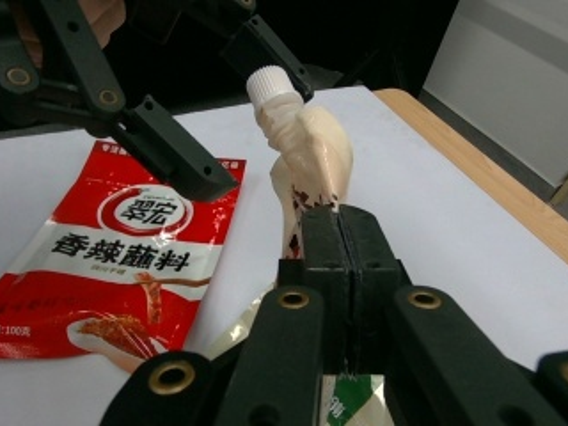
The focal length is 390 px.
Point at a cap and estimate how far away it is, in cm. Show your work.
Location: (267, 86)
Opposite edges: (247, 91), (292, 82)
Size in pixels = sqrt((292 - 247)^2 + (91 - 82)^2) = 46 px
True size ≈ 1.6 cm
Depth = focal length * true size / size in pixels = 390 * 1.6 / 46 = 13.6 cm
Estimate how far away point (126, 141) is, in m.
0.129
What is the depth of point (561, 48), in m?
1.203
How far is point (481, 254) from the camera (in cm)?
37.2
